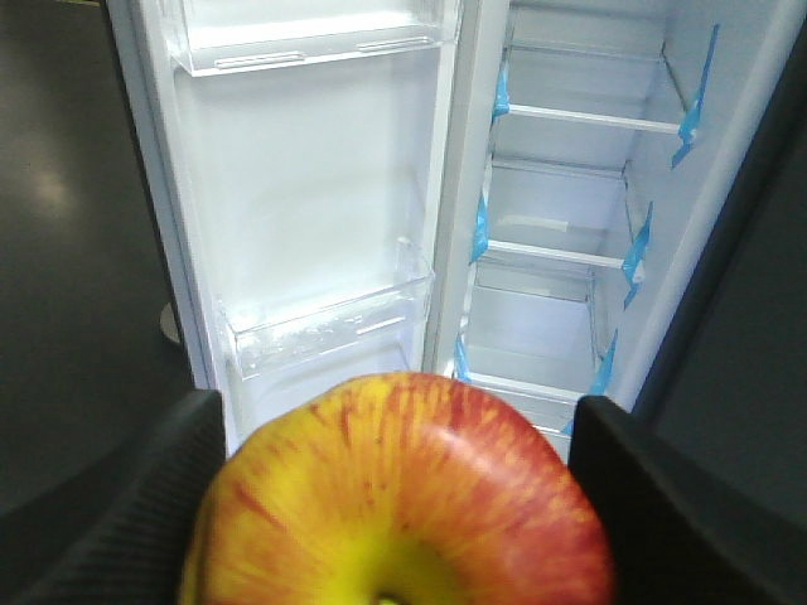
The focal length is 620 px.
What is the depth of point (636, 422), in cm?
10.2
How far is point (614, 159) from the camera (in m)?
1.283
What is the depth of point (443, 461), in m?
0.091
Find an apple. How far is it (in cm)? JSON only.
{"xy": [404, 498], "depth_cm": 8.9}
